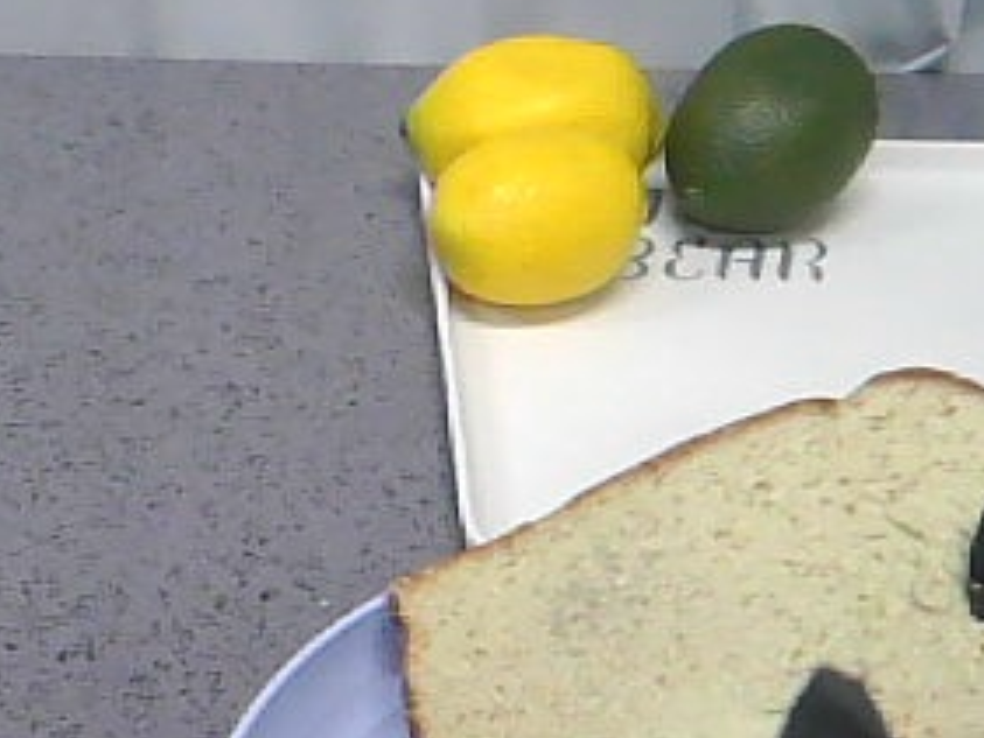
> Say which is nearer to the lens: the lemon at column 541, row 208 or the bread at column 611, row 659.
bread
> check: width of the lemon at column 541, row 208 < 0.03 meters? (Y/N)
N
